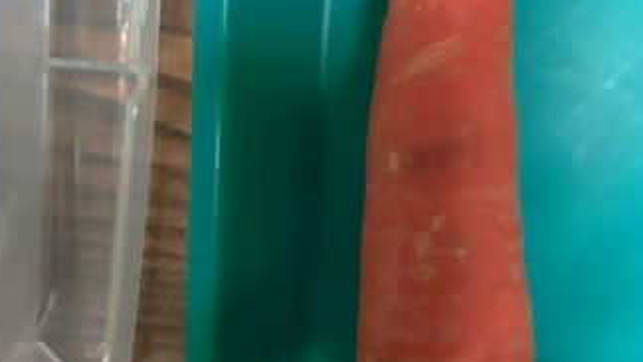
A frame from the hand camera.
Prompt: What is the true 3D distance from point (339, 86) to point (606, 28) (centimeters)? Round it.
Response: 4 cm

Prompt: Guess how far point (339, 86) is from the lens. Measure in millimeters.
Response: 106 mm

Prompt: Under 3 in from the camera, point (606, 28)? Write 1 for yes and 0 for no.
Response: 0

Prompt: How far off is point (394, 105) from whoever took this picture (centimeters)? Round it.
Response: 8 cm

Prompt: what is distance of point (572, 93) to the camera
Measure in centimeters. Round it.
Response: 10 cm

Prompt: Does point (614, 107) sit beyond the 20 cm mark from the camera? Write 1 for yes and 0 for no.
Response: 0

